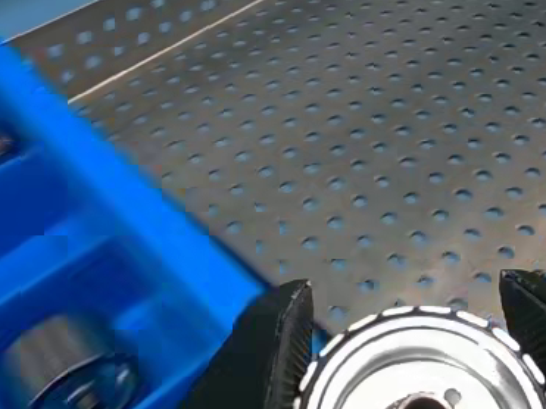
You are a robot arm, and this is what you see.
### For this image, determine the depth of the surface at (442,137).
(a) 0.270 metres
(b) 0.509 metres
a

### What's the spatial distance between the surface at (436,191) and the surface at (0,86)?
(a) 0.175 metres
(b) 0.082 metres
(c) 0.371 metres
(d) 0.039 metres
a

### Compared to the surface at (409,324), how much farther from the lens is the surface at (495,121)?
(a) 0.186 metres
(b) 0.325 metres
a

### Along the viewing direction, how far away is the surface at (0,86)?
(a) 0.492 metres
(b) 0.332 metres
(c) 0.151 metres
(d) 0.224 metres
d

### Tell me how far into the scene the surface at (390,324) sits, measured from the camera.
(a) 0.019 metres
(b) 0.041 metres
(c) 0.088 metres
c

### The surface at (323,289) is how far from the camera?
(a) 0.539 metres
(b) 0.223 metres
(c) 0.347 metres
b

### how far is the surface at (390,324) from the surface at (409,324) in real life
Answer in metres.
0.003 metres

